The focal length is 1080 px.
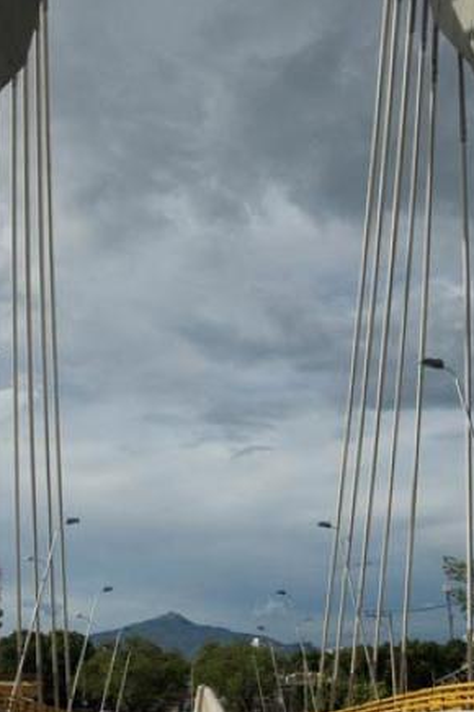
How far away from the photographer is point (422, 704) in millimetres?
34471

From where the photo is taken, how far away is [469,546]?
32.7 m

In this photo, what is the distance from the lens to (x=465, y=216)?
965 inches

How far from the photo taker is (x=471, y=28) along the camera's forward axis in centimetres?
1806

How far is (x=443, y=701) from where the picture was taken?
105 ft
